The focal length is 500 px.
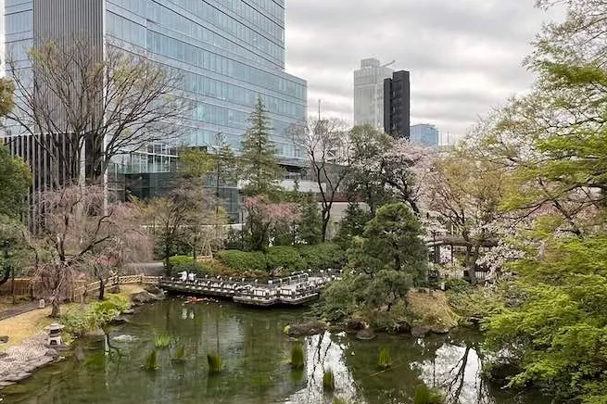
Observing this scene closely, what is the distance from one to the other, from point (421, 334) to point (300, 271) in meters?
11.7

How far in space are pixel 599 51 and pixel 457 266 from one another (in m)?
13.6

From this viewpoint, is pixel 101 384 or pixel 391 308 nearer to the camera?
pixel 101 384

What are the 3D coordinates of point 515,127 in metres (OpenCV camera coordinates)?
(5.54, -1.95, 12.87)

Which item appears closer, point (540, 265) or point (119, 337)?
point (540, 265)

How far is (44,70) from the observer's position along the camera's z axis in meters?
23.0

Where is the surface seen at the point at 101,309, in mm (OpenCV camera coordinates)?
(-7471, 3963, 18778)

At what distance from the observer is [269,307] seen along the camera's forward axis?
21.6m

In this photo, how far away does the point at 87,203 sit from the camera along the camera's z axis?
20.4 m

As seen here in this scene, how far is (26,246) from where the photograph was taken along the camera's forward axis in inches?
733

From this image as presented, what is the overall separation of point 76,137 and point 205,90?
21.7m

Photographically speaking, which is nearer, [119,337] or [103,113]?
[119,337]

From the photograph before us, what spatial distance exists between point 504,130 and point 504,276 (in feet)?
16.8

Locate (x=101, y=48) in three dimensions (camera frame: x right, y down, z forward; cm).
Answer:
(-1253, -952, 3140)

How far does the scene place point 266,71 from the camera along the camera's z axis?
52.8m

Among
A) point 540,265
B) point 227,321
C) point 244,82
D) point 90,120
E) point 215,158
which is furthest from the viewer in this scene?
point 244,82

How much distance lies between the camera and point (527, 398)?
11.5 metres

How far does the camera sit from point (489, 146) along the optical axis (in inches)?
607

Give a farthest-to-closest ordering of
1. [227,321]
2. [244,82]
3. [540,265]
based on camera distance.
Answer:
[244,82] > [227,321] > [540,265]

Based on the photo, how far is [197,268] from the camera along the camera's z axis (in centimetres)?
2626

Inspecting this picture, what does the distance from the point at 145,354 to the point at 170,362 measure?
4.03 ft

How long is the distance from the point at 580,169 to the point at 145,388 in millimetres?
10662

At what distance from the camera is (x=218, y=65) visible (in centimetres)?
4582
